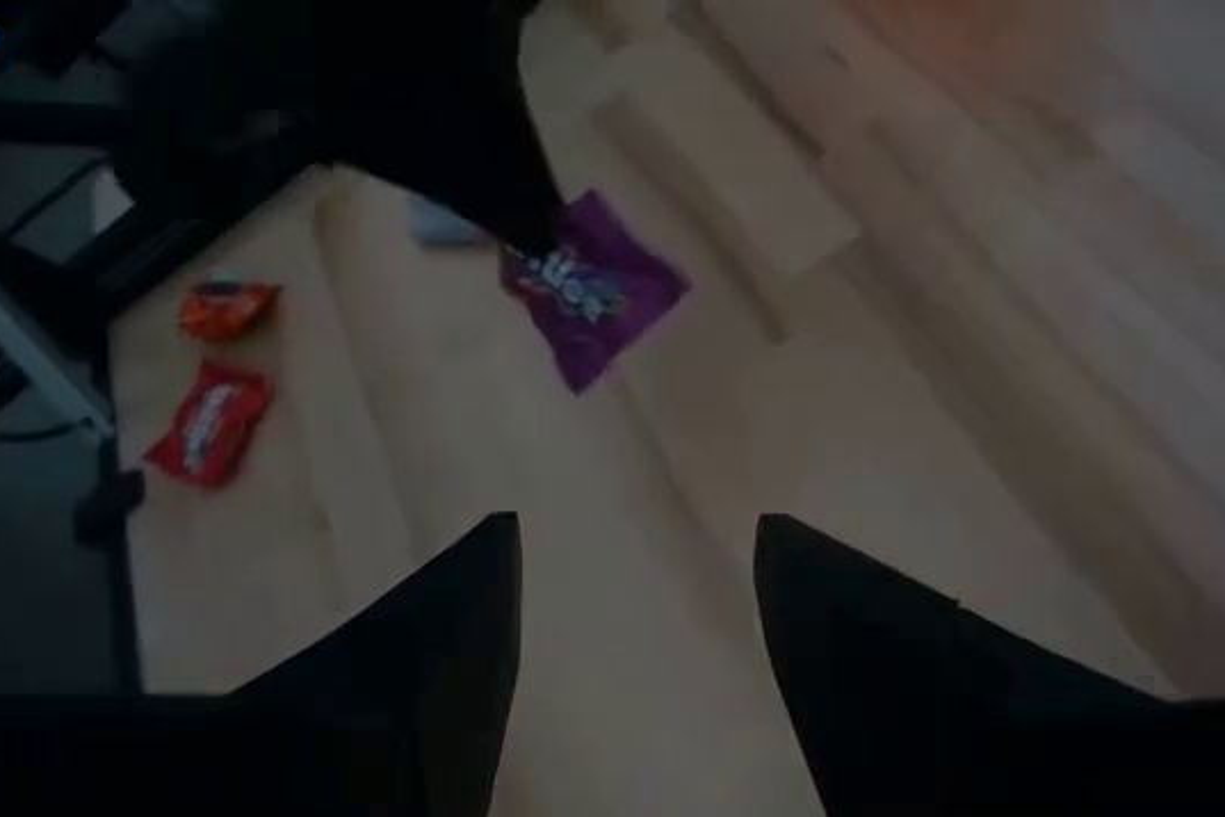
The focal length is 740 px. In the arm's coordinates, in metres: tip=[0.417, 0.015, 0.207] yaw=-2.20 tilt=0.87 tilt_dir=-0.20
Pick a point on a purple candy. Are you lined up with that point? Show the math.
Purple candy: pixel (598, 293)
Spot straight below the gripper: (848, 661)
Error right in the image ≈ -0.051 m
Error up in the image ≈ 0.113 m
Image right, in the arm's axes = (cos(yaw), sin(yaw)) = (cos(-2.20), sin(-2.20)) = (-0.589, -0.808)
Image up, in the arm's axes = (-sin(yaw), cos(yaw)) = (0.808, -0.589)
Move = error right × image right + error up × image up = -0.051 × (-0.589, -0.808) + 0.113 × (0.808, -0.589) = (0.121, -0.025) m
Goal = tip + move = (0.417, 0.015) + (0.121, -0.025) = (0.538, -0.010) m
Length of the move = √(0.121² + (-0.025)²) = 0.124 m
Lined up (within 0.02 m)? 0.124 ≥ 0.02, so no
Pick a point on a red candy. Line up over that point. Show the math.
Red candy: pixel (197, 453)
Spot straight below the gripper: (848, 661)
Error right in the image ≈ -0.372 m
Error up in the image ≈ 0.136 m
Image right, in the arm's axes = (cos(yaw), sin(yaw)) = (cos(-2.20), sin(-2.20)) = (-0.589, -0.808)
Image up, in the arm's axes = (-sin(yaw), cos(yaw)) = (0.808, -0.589)
Move = error right × image right + error up × image up = -0.372 × (-0.589, -0.808) + 0.136 × (0.808, -0.589) = (0.329, 0.220) m
Goal = tip + move = (0.417, 0.015) + (0.329, 0.220) = (0.746, 0.235) m
Length of the move = √(0.329² + 0.220²) = 0.396 m
Lined up already (within 0.02 m)? 0.396 ≥ 0.02, so no
